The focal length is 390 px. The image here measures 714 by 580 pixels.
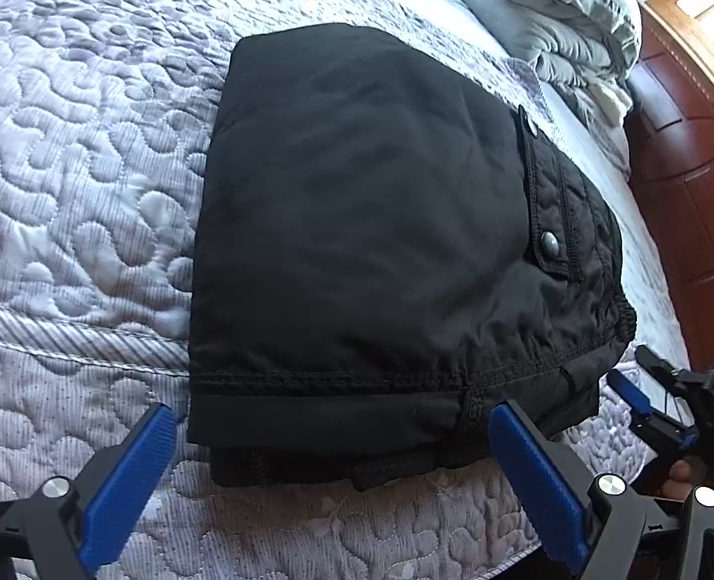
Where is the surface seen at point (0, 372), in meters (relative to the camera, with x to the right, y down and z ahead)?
(-0.137, 0.032, 0.102)

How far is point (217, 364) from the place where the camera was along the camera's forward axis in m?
0.120

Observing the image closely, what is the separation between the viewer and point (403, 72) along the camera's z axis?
187 mm

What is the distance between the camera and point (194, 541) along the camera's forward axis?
0.120 metres

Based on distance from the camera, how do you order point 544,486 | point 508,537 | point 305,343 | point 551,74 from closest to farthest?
point 544,486 < point 305,343 < point 508,537 < point 551,74

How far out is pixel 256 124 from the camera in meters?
0.161

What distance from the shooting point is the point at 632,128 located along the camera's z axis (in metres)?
1.126

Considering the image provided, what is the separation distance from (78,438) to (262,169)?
130 mm

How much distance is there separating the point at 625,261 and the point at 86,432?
2.707ft

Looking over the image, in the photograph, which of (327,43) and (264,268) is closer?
(264,268)

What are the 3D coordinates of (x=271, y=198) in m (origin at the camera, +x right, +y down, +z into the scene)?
(-0.032, -0.034, 0.142)

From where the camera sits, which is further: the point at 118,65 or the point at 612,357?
the point at 612,357

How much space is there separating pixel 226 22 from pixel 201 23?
0.084ft

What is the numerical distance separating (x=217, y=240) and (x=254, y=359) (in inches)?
1.84

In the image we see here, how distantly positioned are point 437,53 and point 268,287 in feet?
1.791

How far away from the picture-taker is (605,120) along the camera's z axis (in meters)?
0.999

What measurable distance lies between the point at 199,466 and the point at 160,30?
27.8 centimetres

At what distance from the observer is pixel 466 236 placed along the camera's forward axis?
17.1 cm

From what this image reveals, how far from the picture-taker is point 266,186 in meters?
0.144

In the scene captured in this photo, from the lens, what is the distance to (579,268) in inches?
9.22

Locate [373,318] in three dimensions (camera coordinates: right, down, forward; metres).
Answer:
(0.006, 0.010, 0.134)

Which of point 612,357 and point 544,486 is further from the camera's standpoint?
point 612,357

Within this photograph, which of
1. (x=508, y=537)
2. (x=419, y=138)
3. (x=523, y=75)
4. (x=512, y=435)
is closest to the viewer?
(x=512, y=435)
